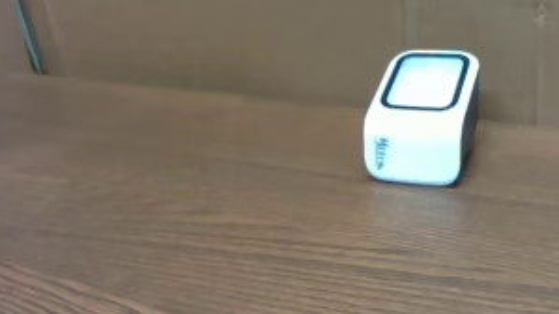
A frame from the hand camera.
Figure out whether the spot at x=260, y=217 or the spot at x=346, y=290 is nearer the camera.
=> spot at x=346, y=290
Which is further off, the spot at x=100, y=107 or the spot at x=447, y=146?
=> spot at x=100, y=107
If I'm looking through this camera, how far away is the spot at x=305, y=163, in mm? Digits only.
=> 606
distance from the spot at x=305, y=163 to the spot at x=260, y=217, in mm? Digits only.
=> 102
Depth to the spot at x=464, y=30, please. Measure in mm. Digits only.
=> 623
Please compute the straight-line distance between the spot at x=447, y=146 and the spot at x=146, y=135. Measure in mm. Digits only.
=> 375
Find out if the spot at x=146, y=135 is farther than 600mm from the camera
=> yes
